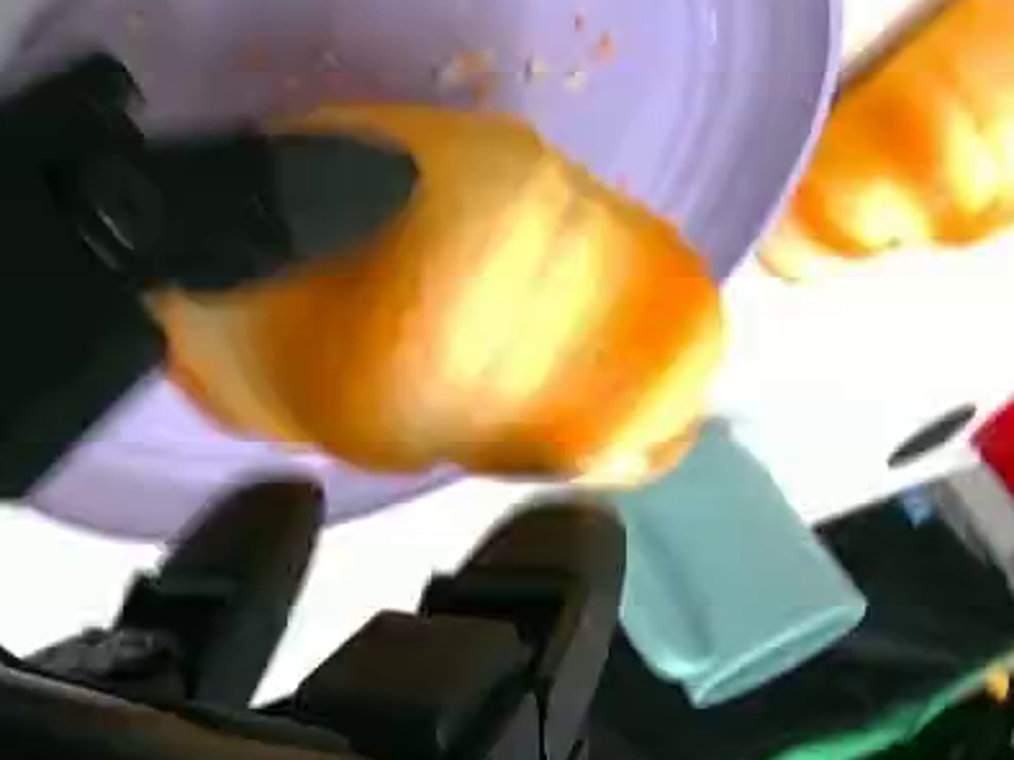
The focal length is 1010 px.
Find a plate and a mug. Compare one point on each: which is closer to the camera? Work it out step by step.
Plate: pixel (637, 8), depth ~ 19.4 cm
Mug: pixel (725, 586), depth ~ 38.7 cm
Compare the depths: 19.4 < 38.7
Closer: plate
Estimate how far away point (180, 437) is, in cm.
24.7
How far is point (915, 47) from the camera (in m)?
0.25
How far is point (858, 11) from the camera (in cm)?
24.1
